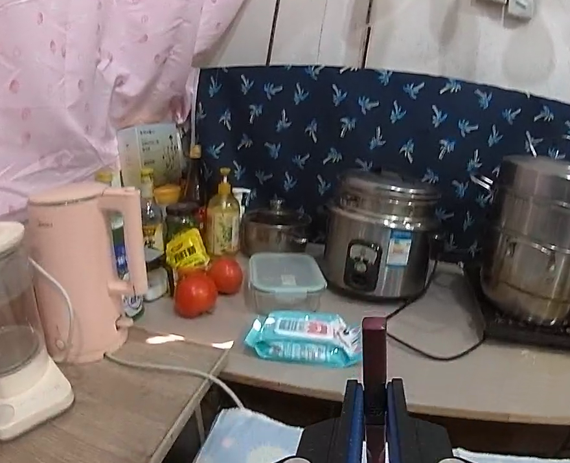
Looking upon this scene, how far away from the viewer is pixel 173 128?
1121 millimetres

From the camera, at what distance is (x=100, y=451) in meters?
0.377

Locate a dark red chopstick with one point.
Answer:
(374, 377)

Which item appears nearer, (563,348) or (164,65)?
(563,348)

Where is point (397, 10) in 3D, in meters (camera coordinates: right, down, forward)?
(0.289, -0.665, 1.020)

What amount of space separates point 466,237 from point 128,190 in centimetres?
90.5

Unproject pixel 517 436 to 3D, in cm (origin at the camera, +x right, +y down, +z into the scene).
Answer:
(38.9, 34.9, 53.0)

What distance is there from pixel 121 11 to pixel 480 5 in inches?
37.83

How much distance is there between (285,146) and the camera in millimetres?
1118

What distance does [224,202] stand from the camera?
989mm

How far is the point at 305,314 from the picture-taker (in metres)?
0.687

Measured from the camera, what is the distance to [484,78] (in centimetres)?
99.8

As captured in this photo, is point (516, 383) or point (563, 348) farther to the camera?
point (563, 348)

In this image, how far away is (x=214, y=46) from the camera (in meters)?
1.151

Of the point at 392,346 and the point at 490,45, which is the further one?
the point at 490,45

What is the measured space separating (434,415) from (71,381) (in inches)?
21.74

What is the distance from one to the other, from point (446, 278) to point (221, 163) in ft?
2.405

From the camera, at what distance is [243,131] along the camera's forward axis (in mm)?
1142
